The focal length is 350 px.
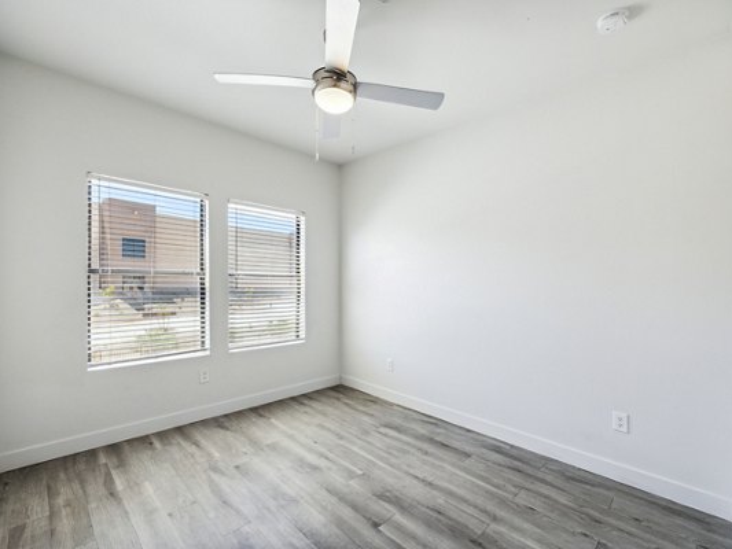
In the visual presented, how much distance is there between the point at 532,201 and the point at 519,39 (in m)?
1.10

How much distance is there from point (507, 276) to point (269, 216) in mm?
2435

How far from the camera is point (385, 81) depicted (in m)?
2.44

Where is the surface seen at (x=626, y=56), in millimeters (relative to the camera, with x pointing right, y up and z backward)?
(1609, 1341, -2118)

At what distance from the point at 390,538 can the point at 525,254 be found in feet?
6.85

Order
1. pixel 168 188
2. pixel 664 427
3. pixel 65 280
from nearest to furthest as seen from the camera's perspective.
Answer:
pixel 664 427 → pixel 65 280 → pixel 168 188

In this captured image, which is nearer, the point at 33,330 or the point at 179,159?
the point at 33,330

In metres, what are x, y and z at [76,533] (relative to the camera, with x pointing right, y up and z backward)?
(-1.45, -1.29, -1.74)

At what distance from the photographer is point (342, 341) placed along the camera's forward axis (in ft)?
14.0

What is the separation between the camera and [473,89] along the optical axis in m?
2.54

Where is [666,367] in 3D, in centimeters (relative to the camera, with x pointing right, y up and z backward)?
(181, -56, -207)

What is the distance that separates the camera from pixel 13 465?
2266 millimetres

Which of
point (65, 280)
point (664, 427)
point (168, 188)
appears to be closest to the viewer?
point (664, 427)

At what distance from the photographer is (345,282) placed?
4213 mm

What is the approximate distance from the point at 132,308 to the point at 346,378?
237 cm

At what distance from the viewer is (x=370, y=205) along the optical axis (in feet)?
12.8

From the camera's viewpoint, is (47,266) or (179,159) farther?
(179,159)

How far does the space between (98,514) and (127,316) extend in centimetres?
138

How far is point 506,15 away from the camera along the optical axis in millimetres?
1838

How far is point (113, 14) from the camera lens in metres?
1.90

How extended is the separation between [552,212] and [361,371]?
257 cm

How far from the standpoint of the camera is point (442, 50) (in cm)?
213
